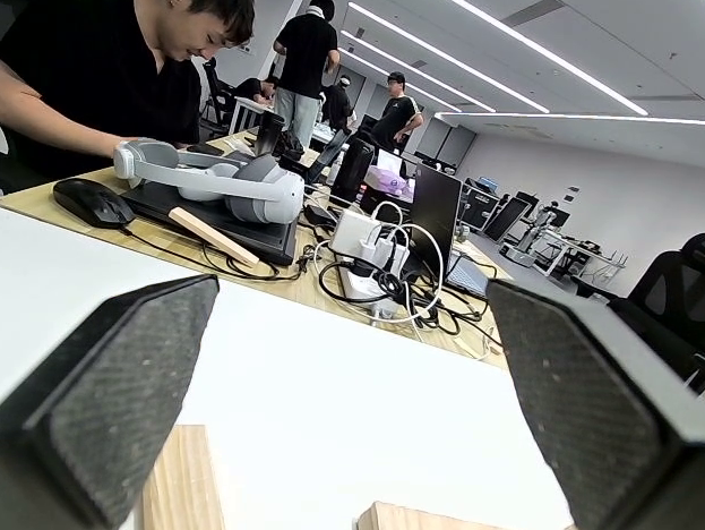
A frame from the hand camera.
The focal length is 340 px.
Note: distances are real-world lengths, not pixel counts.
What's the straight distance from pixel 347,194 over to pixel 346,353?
79.5 centimetres
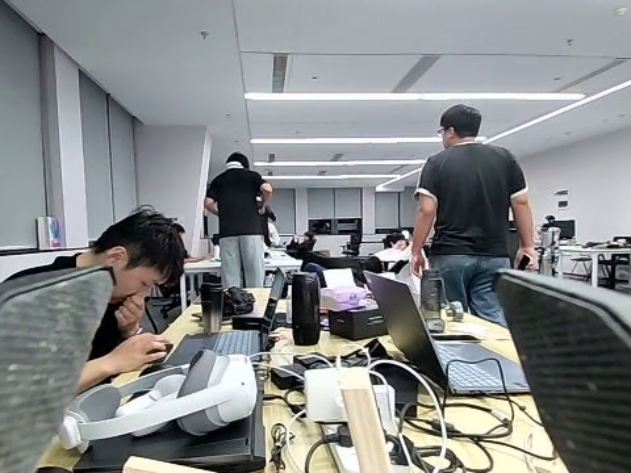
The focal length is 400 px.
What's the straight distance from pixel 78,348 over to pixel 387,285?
89.7 centimetres
